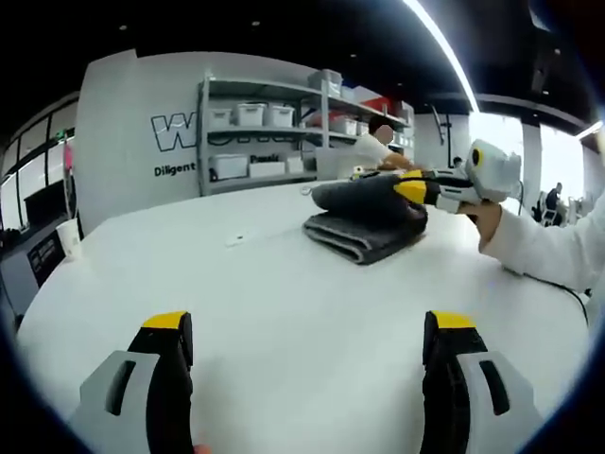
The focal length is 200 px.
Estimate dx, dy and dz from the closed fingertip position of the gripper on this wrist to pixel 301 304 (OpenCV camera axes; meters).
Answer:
(-0.002, 0.024, 0.059)

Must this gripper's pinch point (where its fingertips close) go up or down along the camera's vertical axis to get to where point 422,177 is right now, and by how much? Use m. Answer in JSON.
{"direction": "up", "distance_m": 0.121}

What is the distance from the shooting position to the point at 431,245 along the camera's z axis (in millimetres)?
293

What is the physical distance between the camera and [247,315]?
16.7cm

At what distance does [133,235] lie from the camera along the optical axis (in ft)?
1.181

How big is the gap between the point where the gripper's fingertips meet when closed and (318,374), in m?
0.053

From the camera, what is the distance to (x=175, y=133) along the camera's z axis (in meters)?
1.841

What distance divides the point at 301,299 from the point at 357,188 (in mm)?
199

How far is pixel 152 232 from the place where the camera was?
38.5 centimetres

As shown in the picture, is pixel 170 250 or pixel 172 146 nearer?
pixel 170 250

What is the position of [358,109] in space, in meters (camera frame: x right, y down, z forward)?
(0.913, -2.022, 2.938)

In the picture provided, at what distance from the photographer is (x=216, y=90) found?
1743 mm

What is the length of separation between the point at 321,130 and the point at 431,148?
463.0 centimetres

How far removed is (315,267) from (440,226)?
0.329 m

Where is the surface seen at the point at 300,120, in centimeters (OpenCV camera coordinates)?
(-8.5, -163.6, 278.4)

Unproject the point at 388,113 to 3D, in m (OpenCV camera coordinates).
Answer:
(2.105, -2.907, 4.213)

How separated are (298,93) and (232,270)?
268.2 centimetres

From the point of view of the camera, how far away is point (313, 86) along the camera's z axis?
246.1 centimetres

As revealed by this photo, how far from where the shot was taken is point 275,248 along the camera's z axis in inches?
12.01

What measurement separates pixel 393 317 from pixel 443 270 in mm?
124

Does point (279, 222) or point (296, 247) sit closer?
point (296, 247)

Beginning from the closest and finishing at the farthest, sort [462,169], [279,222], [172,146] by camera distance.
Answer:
[462,169], [279,222], [172,146]

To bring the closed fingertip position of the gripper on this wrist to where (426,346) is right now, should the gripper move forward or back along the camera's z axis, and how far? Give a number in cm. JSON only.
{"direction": "back", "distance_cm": 4.7}

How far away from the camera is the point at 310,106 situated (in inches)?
112.02

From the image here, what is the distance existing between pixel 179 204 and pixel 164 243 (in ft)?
1.482

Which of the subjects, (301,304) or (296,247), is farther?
(296,247)

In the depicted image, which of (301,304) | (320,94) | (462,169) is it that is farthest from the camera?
(320,94)
